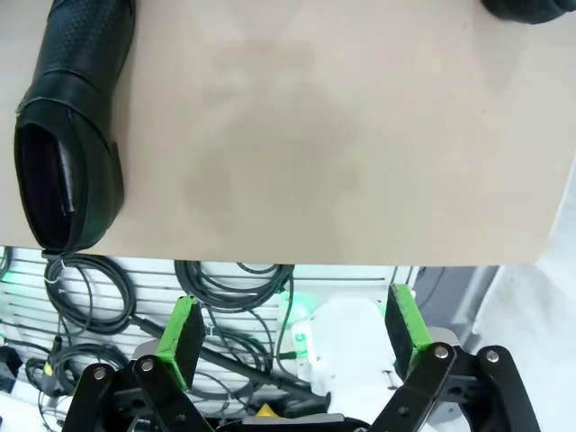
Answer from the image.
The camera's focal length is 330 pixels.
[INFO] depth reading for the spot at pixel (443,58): 248 mm.
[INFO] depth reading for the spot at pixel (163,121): 257 mm.
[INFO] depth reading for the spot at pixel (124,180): 276 mm.
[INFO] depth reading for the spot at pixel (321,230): 316 mm.
